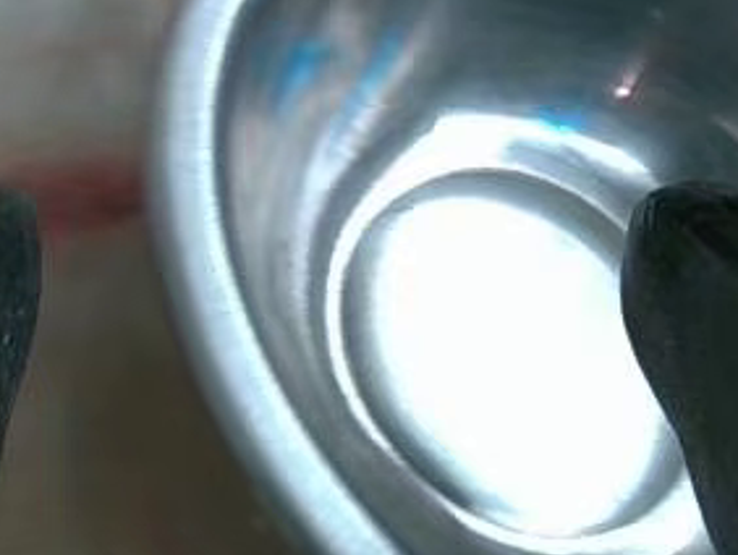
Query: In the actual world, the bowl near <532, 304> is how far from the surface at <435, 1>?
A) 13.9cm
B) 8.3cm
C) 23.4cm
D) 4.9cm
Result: D
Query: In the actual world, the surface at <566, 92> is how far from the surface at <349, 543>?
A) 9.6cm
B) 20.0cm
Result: A
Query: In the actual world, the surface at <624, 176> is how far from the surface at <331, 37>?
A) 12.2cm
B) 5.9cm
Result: B
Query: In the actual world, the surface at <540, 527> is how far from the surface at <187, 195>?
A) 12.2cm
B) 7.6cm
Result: B
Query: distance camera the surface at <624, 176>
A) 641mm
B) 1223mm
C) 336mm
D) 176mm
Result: D
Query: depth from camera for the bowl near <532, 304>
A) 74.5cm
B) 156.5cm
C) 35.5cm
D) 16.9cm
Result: D
